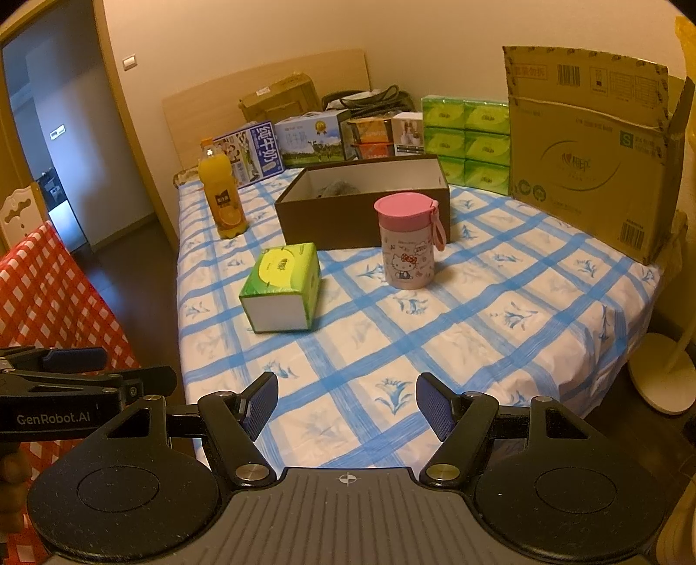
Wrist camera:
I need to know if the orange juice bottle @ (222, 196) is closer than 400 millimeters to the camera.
nope
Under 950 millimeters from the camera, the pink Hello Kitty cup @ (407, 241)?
yep
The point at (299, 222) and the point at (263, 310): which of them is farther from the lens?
point at (299, 222)
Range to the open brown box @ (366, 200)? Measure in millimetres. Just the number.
583
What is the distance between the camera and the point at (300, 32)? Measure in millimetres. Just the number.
1534
